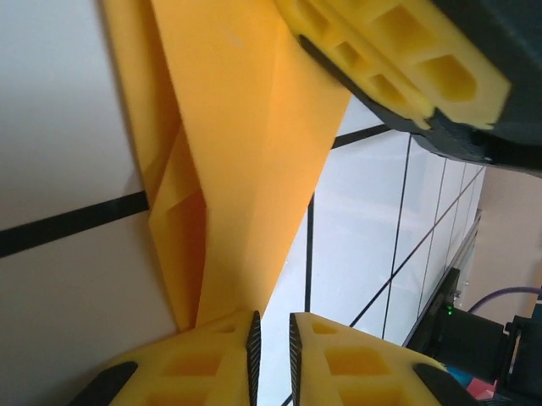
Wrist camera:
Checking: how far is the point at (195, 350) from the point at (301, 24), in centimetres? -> 7.6
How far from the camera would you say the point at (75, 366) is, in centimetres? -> 6.1
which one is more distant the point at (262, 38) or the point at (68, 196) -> point at (262, 38)
